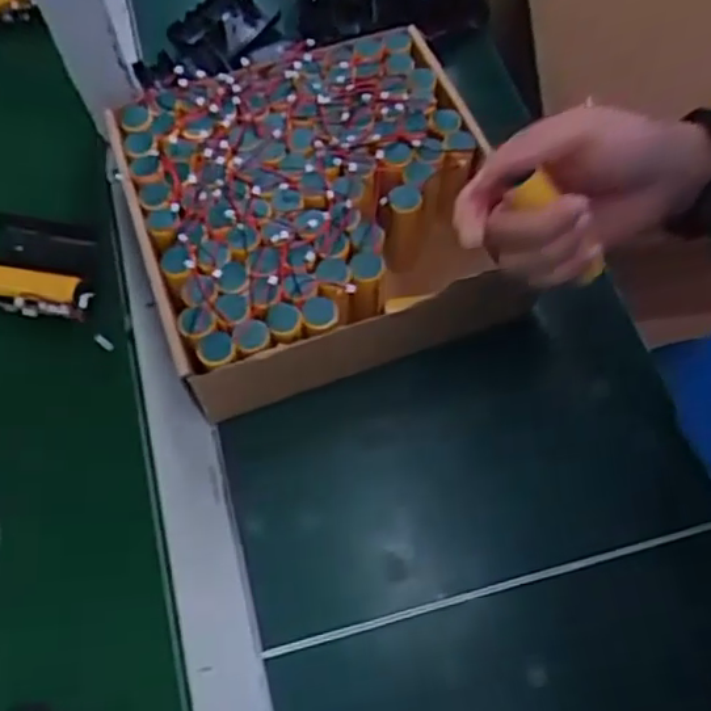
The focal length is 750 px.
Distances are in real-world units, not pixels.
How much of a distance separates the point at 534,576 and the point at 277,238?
25.8 cm

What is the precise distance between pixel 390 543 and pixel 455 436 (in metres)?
0.082

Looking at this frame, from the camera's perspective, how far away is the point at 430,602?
1.474 ft

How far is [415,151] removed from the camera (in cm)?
50.9

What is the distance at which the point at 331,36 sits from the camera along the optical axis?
26.10 inches

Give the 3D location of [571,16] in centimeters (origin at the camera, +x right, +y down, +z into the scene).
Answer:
(17.8, -28.0, 62.4)

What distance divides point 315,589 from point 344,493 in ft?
0.199

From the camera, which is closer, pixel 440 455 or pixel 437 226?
pixel 440 455

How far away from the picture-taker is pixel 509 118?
0.681 metres

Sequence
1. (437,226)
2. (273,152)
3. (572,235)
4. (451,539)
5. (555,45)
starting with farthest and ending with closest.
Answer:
(555,45), (437,226), (273,152), (451,539), (572,235)

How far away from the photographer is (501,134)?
0.689 metres

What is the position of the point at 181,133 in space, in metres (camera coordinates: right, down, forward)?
(-0.119, -0.152, 0.517)

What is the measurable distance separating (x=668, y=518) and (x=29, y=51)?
2.114ft

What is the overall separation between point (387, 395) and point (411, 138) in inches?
6.87

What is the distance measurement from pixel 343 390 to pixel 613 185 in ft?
0.708

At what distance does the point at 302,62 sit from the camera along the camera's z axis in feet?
1.759

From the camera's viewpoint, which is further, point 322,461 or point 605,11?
point 605,11

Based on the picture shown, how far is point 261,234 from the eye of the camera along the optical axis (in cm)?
47.7

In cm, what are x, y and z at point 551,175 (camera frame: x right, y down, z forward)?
(9.8, -9.0, 37.5)

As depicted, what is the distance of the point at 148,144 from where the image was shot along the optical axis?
51.9 cm

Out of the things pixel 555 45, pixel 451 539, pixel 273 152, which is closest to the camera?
pixel 451 539

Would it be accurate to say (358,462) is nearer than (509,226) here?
No

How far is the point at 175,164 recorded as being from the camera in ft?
1.661
